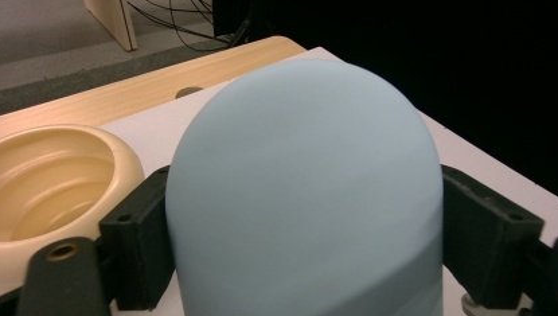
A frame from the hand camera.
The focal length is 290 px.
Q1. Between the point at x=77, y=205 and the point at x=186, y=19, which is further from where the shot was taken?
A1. point at x=186, y=19

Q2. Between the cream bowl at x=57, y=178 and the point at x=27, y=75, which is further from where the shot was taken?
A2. point at x=27, y=75

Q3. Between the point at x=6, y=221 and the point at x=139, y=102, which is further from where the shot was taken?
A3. point at x=139, y=102

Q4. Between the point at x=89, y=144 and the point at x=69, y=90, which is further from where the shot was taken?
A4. point at x=69, y=90

